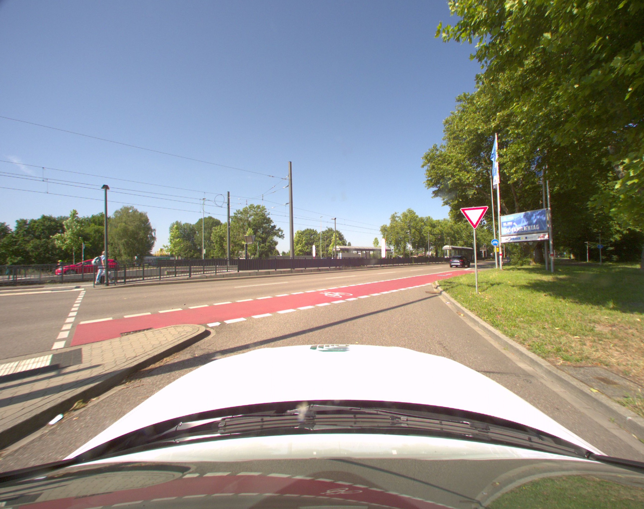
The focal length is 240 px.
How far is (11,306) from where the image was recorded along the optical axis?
7.08m

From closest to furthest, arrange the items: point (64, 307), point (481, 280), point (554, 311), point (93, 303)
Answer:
point (554, 311) → point (64, 307) → point (93, 303) → point (481, 280)

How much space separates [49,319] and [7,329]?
74cm

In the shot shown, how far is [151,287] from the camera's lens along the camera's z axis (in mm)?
11630

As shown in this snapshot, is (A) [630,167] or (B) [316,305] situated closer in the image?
(A) [630,167]

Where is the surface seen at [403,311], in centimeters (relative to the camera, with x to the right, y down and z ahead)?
(212, 158, 665)

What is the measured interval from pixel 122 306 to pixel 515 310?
10.6 metres

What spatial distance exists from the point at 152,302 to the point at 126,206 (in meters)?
65.3

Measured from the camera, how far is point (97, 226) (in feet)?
208

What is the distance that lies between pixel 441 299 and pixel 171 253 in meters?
43.1

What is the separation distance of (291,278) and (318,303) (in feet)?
29.5

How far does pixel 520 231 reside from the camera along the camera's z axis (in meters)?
17.9

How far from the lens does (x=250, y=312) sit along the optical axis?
21.1 ft

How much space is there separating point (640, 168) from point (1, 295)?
17.6 m

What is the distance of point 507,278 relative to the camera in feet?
39.8

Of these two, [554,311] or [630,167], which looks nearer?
[630,167]

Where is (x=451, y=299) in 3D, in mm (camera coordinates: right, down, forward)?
(3968, 1469, 7655)

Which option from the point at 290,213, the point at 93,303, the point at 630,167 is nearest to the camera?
the point at 630,167

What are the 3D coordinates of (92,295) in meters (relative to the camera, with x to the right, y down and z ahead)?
(-8.72, 1.58, 8.98)

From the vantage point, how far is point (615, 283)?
386 inches

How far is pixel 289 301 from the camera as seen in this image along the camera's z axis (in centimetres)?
810

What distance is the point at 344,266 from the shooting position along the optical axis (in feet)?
75.7

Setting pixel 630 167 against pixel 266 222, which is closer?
pixel 630 167
